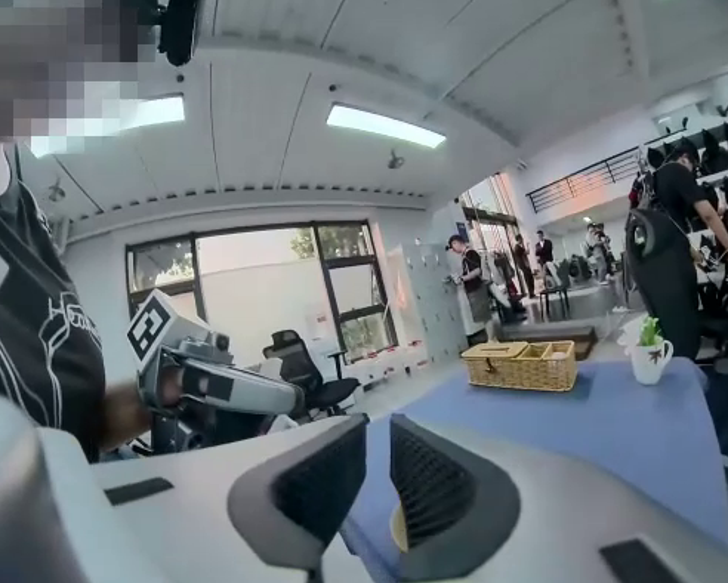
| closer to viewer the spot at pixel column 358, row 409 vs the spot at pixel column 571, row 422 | The spot at pixel column 571, row 422 |
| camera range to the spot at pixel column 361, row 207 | 12 ft |
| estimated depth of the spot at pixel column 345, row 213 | 12 ft |
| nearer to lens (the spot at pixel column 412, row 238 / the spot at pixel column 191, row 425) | The spot at pixel column 191, row 425 |
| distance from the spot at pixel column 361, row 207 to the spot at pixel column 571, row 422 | 12 ft |
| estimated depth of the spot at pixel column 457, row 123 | 7 ft |
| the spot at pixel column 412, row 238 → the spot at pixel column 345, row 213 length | 4 ft |
